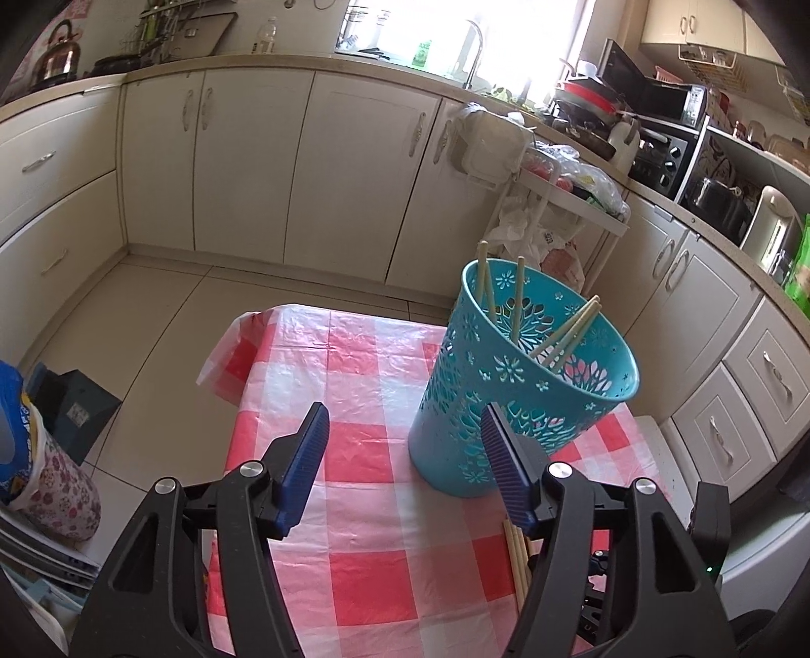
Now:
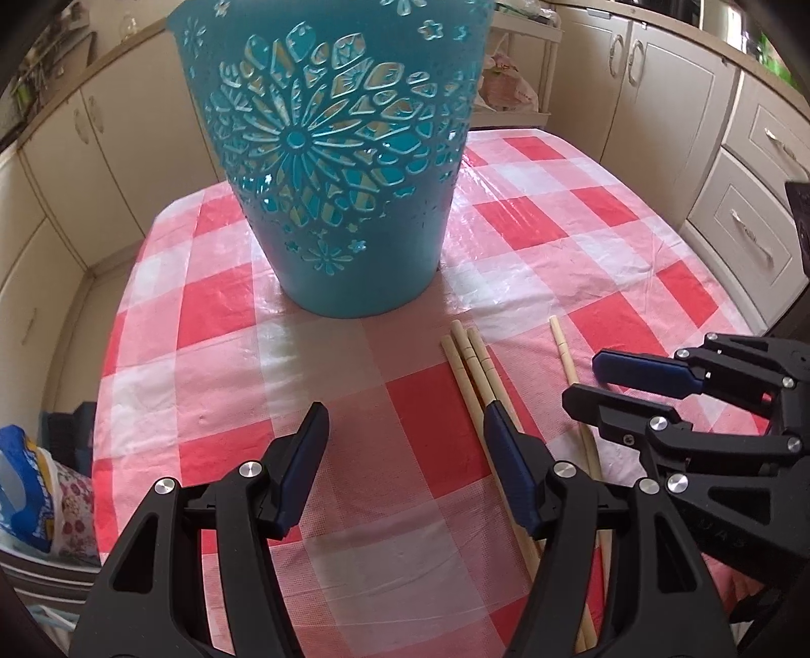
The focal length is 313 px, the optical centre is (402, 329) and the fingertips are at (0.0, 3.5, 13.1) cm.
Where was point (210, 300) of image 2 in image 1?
[351, 448]
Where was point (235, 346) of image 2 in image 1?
[376, 495]
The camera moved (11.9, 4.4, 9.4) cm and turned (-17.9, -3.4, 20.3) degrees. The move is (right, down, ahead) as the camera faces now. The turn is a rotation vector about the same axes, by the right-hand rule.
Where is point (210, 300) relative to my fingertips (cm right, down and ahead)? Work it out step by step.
Same point in image 1: (351, 448)
Lens distortion: too large to triangulate
Depth by eye ~ 17.1 cm
Right of the camera ~ -12.2 cm
Down from the camera ~ -1.8 cm
From the fingertips = (right, down, depth) - fingertips = (-12.2, -1.8, 17.1) - (0.0, 3.5, 13.1) = (-12.2, -5.3, 4.0) cm
Would the fingertips close on that exact spot? no
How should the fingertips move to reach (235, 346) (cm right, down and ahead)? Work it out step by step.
Same point in image 1: (376, 495)
Lens distortion: too large to triangulate
Depth by eye ~ 15.2 cm
Right of the camera ~ -9.1 cm
Down from the camera ~ 0.9 cm
From the fingertips = (right, down, depth) - fingertips = (-9.1, 0.9, 15.2) - (0.0, 3.5, 13.1) = (-9.1, -2.6, 2.1) cm
Would the fingertips close on that exact spot? no
